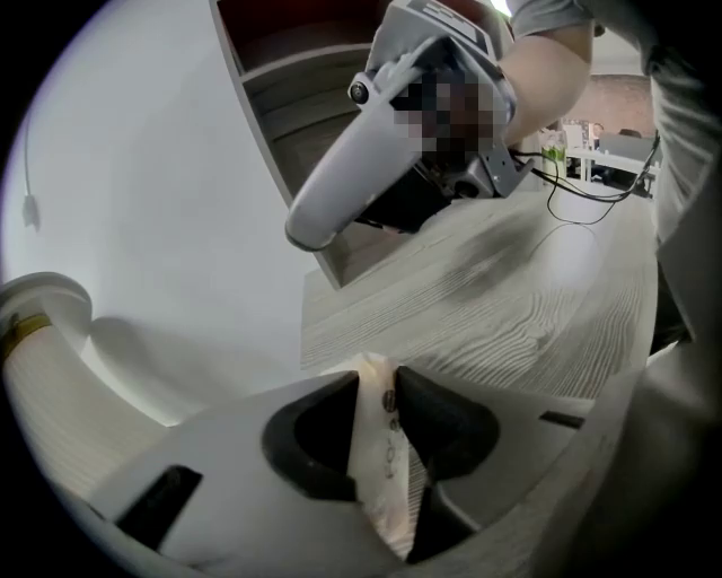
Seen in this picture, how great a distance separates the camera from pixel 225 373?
40.3 centimetres

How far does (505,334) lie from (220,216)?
460 mm

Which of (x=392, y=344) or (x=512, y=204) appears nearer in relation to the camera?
(x=392, y=344)

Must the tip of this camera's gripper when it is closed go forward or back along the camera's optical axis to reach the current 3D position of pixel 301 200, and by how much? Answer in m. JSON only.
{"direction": "back", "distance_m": 0.046}

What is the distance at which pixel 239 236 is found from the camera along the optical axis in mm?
281

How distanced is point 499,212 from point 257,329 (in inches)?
24.87

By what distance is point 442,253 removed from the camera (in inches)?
9.93

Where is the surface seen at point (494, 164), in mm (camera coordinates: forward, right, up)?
(71, 72, 70)

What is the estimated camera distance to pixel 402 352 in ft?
0.514

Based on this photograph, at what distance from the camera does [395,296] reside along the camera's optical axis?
21.8 cm

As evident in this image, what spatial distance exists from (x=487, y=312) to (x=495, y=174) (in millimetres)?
129

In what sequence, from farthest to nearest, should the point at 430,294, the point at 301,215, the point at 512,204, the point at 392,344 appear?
the point at 512,204 → the point at 430,294 → the point at 392,344 → the point at 301,215

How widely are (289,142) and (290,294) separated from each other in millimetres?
308

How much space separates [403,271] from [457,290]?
0.088 meters

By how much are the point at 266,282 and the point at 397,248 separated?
0.285 meters

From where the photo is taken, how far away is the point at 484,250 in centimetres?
22.5

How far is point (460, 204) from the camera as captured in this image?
1.288ft

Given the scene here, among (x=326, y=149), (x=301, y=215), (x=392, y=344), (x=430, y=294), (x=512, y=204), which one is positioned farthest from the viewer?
(x=512, y=204)

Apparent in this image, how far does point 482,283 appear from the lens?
181mm

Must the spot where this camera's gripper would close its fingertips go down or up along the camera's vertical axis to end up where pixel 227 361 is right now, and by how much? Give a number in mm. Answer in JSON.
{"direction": "down", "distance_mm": 169}

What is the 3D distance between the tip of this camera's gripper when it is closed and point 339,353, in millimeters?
84

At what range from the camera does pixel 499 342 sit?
125 millimetres

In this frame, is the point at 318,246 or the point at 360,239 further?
the point at 360,239

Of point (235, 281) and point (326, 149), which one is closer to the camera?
point (326, 149)

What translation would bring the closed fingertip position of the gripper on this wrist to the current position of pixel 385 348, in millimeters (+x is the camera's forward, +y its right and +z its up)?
(56, 9, -10)

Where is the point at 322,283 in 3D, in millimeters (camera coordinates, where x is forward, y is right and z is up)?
(307, -85, 4)

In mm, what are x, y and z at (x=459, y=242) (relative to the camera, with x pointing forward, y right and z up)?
(261, 153, 74)
